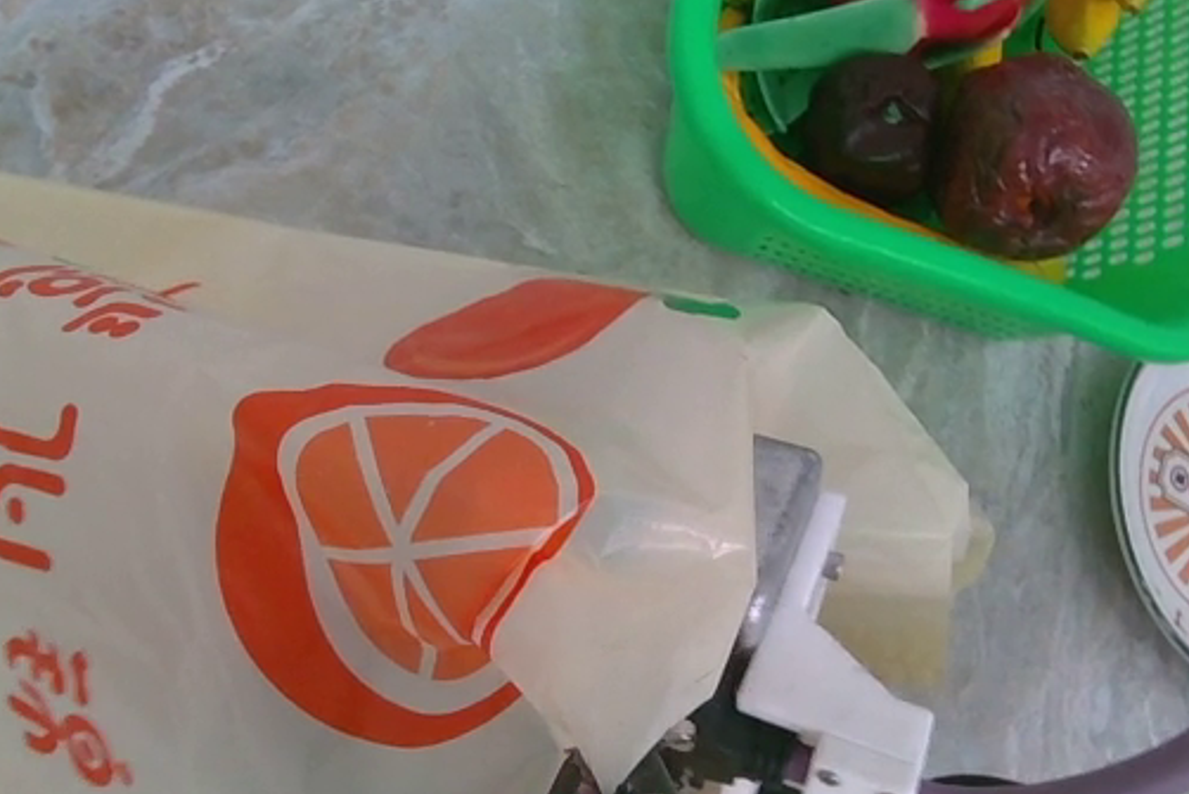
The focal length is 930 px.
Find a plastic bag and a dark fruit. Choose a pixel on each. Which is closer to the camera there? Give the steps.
Plastic bag: pixel (259, 555), depth ≈ 12.3 cm
Dark fruit: pixel (1033, 171), depth ≈ 34.1 cm
Depths: 12.3 < 34.1
Closer to the camera: plastic bag
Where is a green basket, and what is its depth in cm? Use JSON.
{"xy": [1171, 283], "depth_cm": 38.5}
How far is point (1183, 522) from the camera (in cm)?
45.5
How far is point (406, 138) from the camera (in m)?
0.359
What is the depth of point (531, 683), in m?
0.104
